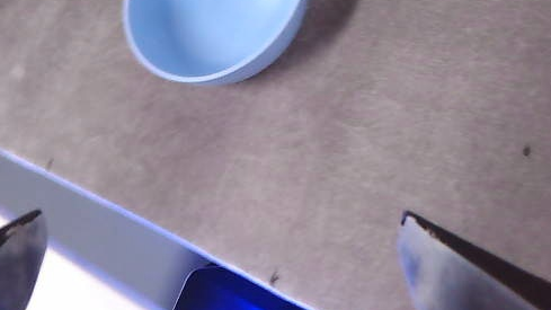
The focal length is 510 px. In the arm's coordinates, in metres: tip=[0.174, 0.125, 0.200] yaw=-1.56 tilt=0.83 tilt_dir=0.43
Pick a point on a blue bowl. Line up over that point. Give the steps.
Blue bowl: at (214, 3)
Where the gripper would land: (356, 280)
Offset right in the image ≈ -0.091 m
Offset up in the image ≈ 0.210 m
Image right, in the arm's axes = (cos(yaw), sin(yaw)) = (cos(-1.56), sin(-1.56)) = (0.011, -1.000)
Image up, in the arm's axes = (-sin(yaw), cos(yaw)) = (1.000, 0.011)
Move = offset right × image right + offset up × image up = -0.091 × (0.011, -1.000) + 0.210 × (1.000, 0.011) = (0.209, 0.093) m
Goal = tip + move = (0.174, 0.125) + (0.209, 0.093) = (0.383, 0.218) m
Length of the move = √(0.209² + 0.093²) = 0.229 m
Lined up to begin with (within 0.02 m)? 0.229 ≥ 0.02, so no
